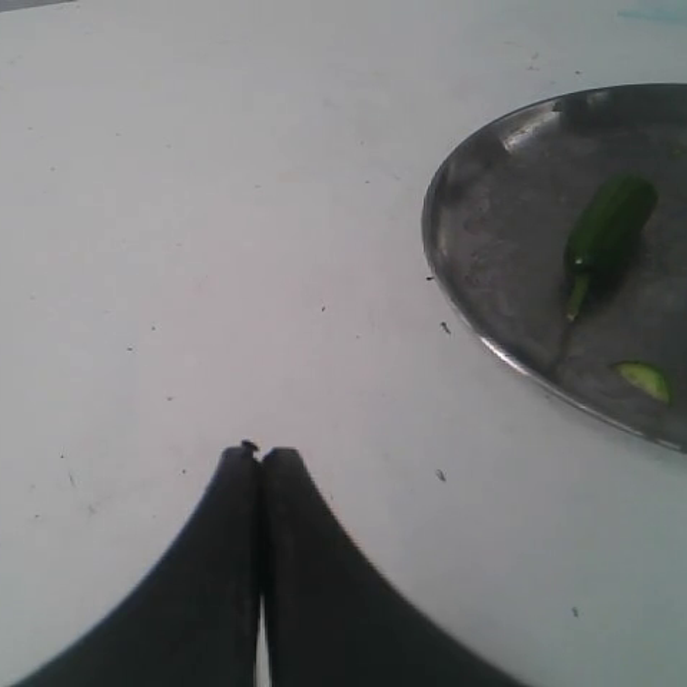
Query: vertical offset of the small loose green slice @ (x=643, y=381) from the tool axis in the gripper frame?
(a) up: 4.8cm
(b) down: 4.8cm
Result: (b)
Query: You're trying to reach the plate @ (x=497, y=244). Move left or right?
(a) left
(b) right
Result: (b)
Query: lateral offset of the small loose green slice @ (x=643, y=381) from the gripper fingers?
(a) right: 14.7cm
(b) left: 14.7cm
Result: (a)
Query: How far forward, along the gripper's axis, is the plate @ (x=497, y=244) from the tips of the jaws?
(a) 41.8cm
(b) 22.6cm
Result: (b)
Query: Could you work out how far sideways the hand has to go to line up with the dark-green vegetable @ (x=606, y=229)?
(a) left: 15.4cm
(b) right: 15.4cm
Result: (b)
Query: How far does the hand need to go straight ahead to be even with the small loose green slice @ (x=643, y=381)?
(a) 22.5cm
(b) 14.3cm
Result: (b)
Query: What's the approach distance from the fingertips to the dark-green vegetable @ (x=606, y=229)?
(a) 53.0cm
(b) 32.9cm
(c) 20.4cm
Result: (c)
